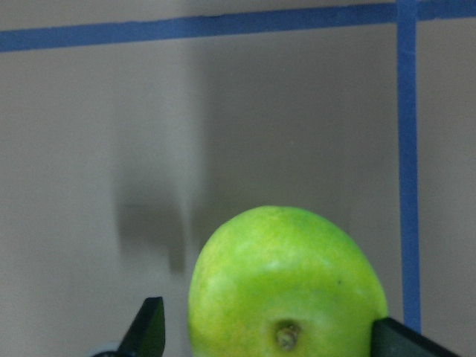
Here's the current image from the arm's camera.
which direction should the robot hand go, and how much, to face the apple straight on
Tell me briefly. Jog 0.00 m to the right and 0.02 m up.
